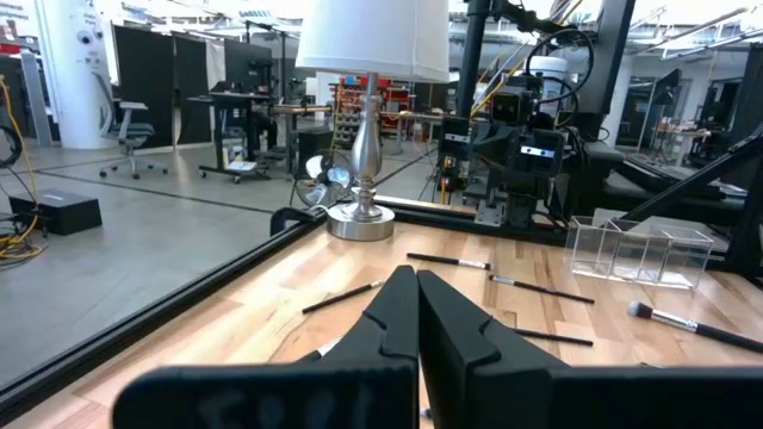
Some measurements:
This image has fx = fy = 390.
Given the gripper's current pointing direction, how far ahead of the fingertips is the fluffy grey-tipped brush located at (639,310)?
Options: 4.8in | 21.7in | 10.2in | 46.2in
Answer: 10.2in
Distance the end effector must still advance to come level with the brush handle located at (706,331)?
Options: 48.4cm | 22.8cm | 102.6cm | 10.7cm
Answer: 22.8cm
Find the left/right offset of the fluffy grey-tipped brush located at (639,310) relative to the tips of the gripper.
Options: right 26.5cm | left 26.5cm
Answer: right 26.5cm
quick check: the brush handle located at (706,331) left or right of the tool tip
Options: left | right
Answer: right
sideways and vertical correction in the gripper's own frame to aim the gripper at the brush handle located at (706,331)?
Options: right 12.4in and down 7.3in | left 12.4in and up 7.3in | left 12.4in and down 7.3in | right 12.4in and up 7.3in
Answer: right 12.4in and down 7.3in
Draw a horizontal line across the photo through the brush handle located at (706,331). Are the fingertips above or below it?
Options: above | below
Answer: above
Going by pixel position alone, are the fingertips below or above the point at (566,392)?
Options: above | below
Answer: above
